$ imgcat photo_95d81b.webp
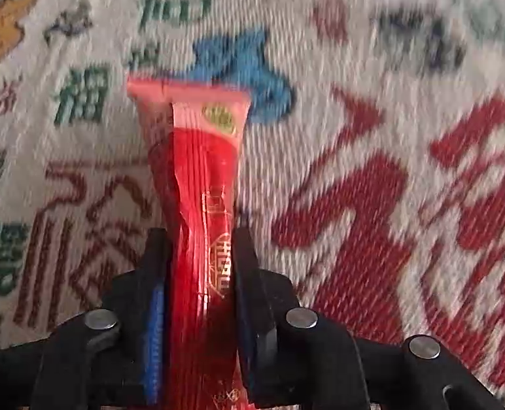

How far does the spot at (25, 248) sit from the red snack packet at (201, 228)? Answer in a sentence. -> The distance of the red snack packet at (201, 228) from the spot at (25, 248) is about 7.7 centimetres.
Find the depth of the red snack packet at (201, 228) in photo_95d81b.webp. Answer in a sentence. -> As far as I can tell, the red snack packet at (201, 228) in photo_95d81b.webp is 9.9 centimetres from the camera.
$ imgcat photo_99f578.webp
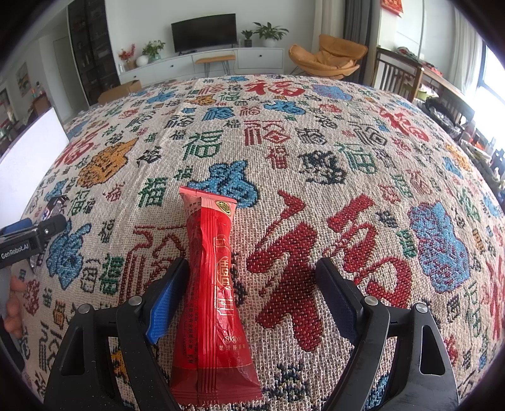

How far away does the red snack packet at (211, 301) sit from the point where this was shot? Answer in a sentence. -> Seen from the camera, the red snack packet at (211, 301) lies at a depth of 7.8 centimetres.
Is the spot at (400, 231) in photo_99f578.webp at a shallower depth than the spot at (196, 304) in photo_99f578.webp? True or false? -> false
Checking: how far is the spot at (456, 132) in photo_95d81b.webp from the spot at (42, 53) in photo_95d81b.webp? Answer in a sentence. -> Measured in 3D, the distance from the spot at (456, 132) in photo_95d81b.webp to the spot at (42, 53) in photo_95d81b.webp is 20.1 centimetres.
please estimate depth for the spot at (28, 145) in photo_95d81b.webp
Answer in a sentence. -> The depth at the spot at (28, 145) in photo_95d81b.webp is 15.3 centimetres.
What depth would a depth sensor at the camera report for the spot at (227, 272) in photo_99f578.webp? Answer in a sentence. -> Seen from the camera, the spot at (227, 272) in photo_99f578.webp lies at a depth of 9.2 centimetres.
